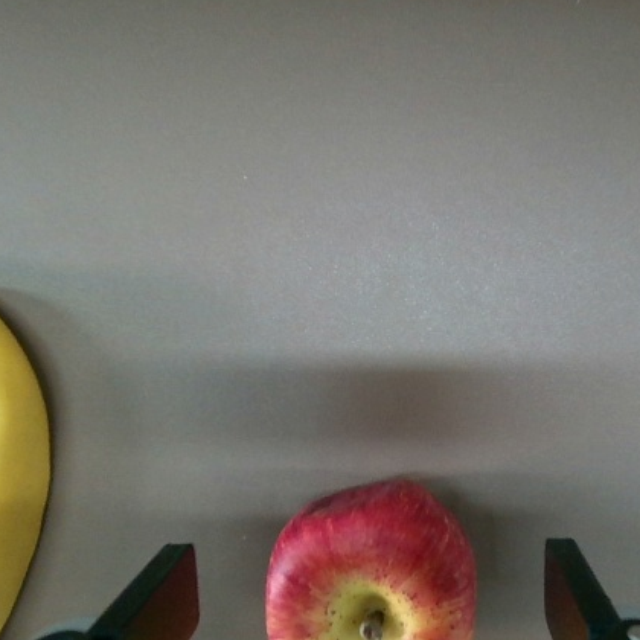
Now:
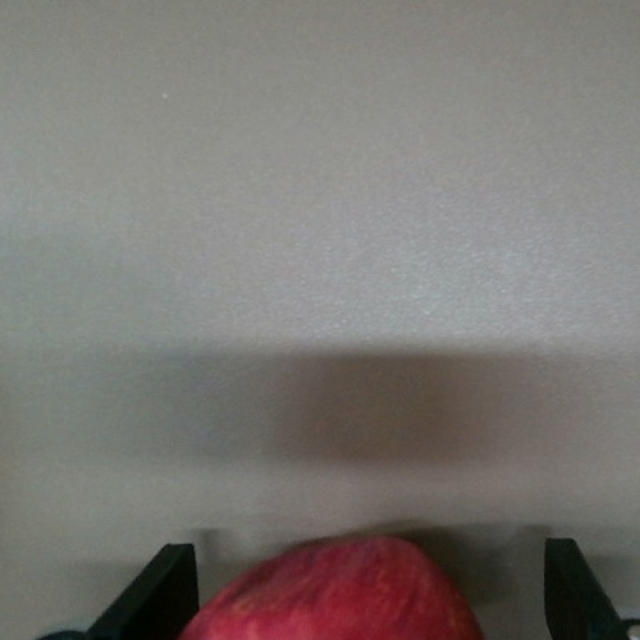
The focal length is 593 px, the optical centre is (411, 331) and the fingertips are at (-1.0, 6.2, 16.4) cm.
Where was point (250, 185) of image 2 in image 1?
[305, 239]
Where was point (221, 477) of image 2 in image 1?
[290, 448]
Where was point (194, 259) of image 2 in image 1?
[266, 292]
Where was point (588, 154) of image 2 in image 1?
[541, 218]
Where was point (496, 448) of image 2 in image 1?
[479, 424]
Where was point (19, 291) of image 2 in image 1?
[144, 316]
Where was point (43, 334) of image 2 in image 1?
[162, 346]
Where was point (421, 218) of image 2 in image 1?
[425, 263]
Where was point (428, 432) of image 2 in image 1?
[432, 413]
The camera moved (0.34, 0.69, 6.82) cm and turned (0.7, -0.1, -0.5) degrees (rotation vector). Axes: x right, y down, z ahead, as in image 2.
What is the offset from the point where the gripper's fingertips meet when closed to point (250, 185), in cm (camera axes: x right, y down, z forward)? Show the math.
In image 1: (305, 239)
Lens distortion: small
Without the rotation = (305, 239) rotated by (-0.7, 0.1, 0.5) degrees = (307, 246)
Shift in y = 246 - 185 = 61 px
Pixels from centre = 246 - 331 = -85 px
Depth = (focal length * move down - pixels from centre * move ahead) / shift = (593 * 0.69 - (-85) * 6.82) / 61 = (409.17 - (-579.7)) / 61 = 988.87 / 61 = 16.2 cm
Right of the camera = (x - centre x) * depth / focal length = (250 - 411) * 16.2 / 593 = -4.4 cm
Down from the camera = (y - centre y) * depth / focal length = (185 - 331) * 16.2 / 593 = -4.0 cm
Offset = (right, down, depth) - fingertips = (-4.4, -4.0, 16.2) - (-1.0, 6.2, 16.4) = (-3.4, -10.2, -0.2) cm
If I closed now, would that point be between the fingertips? no
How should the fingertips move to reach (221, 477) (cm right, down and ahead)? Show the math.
In image 1: (290, 448)
Lens distortion: small
Without the rotation = (290, 448) rotated by (-0.7, 0.1, 0.5) degrees = (290, 454)
Shift in x = 290 - 221 = 69 px
Pixels from centre = 290 - 411 = -121 px
Depth = (focal length * move right - pixels from centre * move ahead) / shift = (593 * 0.34 - (-121) * 6.82) / 69 = (201.62 - (-825.22)) / 69 = 1026.84 / 69 = 14.9 cm
Right of the camera = (x - centre x) * depth / focal length = (221 - 411) * 14.9 / 593 = -4.8 cm
Down from the camera = (y - centre y) * depth / focal length = (477 - 331) * 14.9 / 593 = 3.7 cm
Offset = (right, down, depth) - fingertips = (-4.8, 3.7, 14.9) - (-1.0, 6.2, 16.4) = (-3.8, -2.5, -1.5) cm
If I closed now, would that point be between the fingertips? no
